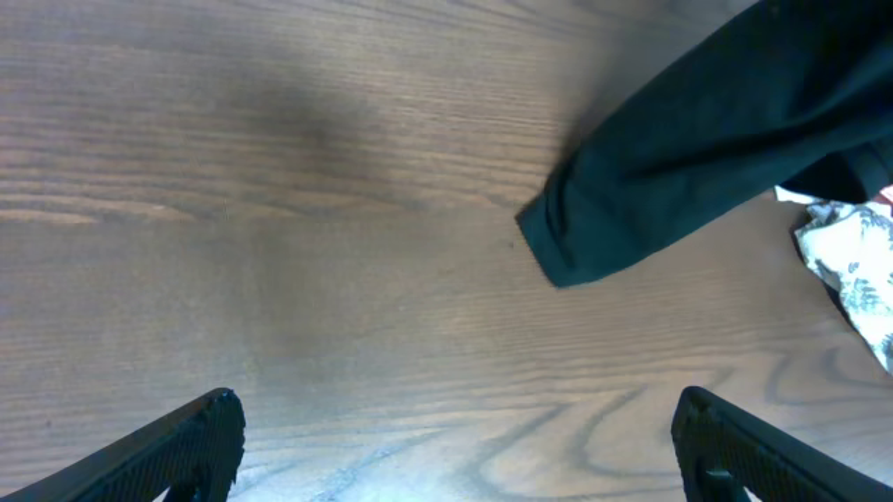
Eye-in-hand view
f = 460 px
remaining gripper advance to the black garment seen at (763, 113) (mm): 225
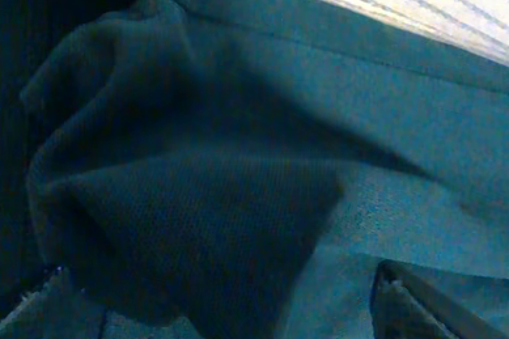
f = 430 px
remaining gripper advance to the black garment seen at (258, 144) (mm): 57
